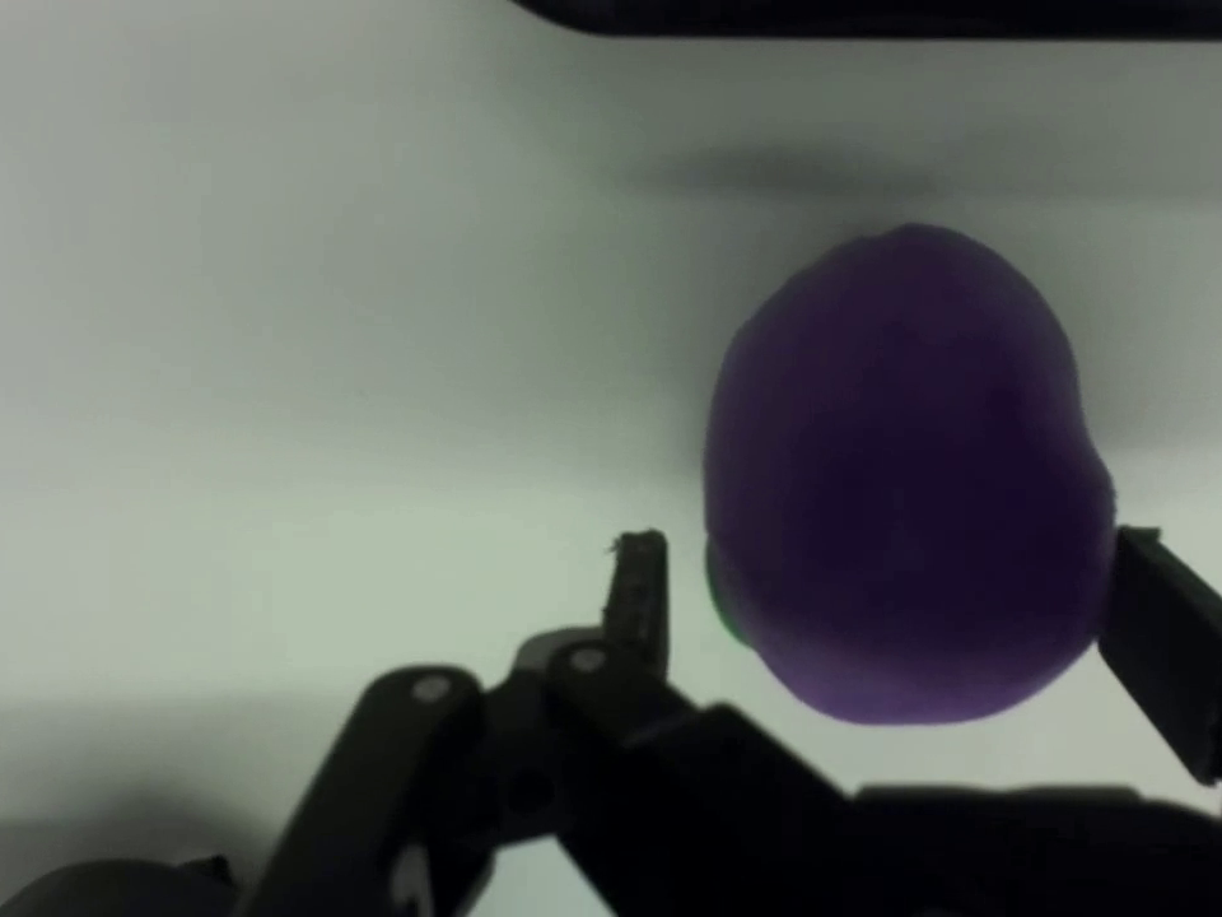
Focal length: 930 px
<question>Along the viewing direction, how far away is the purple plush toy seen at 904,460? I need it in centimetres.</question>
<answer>approx. 12.5 centimetres</answer>
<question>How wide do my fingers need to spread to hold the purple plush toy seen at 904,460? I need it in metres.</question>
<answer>approx. 0.057 metres</answer>
